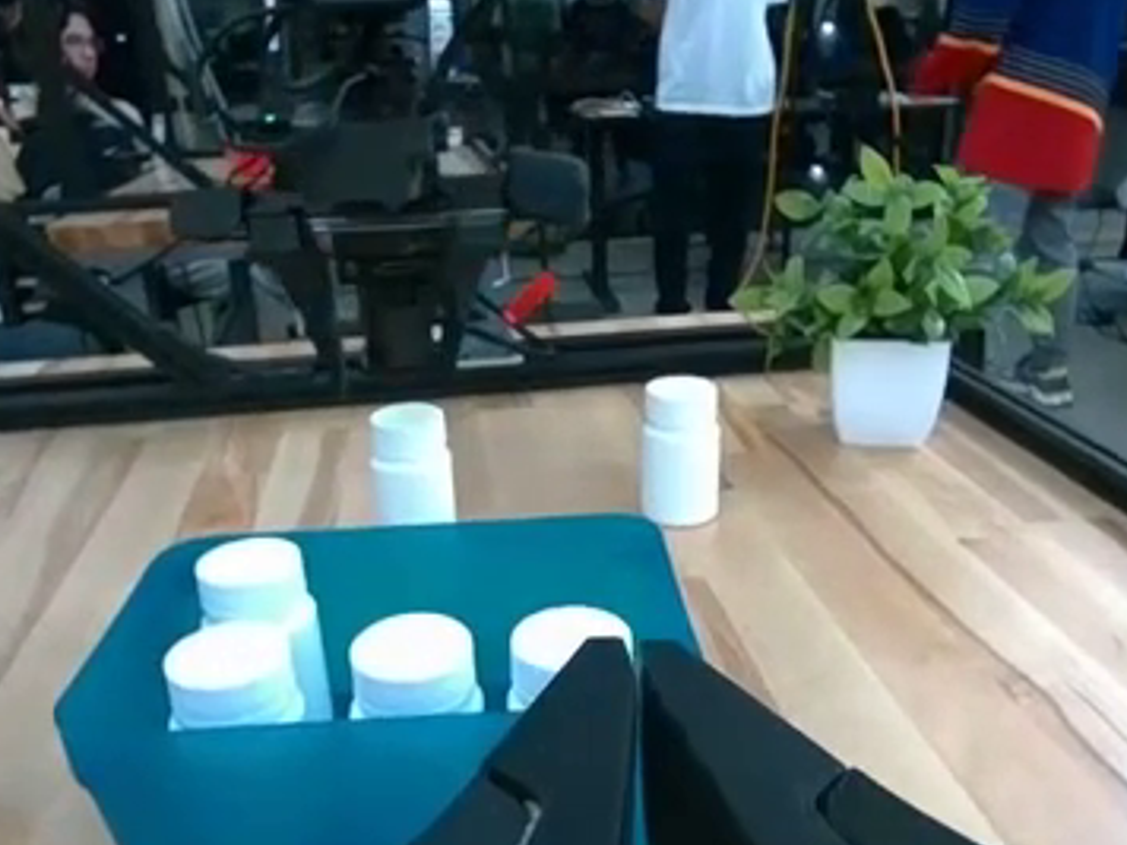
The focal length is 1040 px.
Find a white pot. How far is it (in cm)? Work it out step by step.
Location: (887, 371)
Endpoints: (834, 392), (944, 392)
Apparent span = 944 - 834 = 110 px
True span ≈ 6.3 cm
Distance from the camera = focal length · true span / apparent span = 1040 · 6.3 / 110 = 59.6 cm
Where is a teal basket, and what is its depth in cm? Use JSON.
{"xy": [254, 811], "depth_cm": 28.7}
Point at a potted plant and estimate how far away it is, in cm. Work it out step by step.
Location: (910, 273)
Endpoints: (815, 350), (986, 204)
Apparent span = √((986 - 815)² + (350 - 204)²) = 225 px
True span ≈ 12.3 cm
Distance from the camera = focal length · true span / apparent span = 1040 · 12.3 / 225 = 56.9 cm
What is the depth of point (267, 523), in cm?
55.8
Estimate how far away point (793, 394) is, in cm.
72.5
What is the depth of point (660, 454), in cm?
52.3
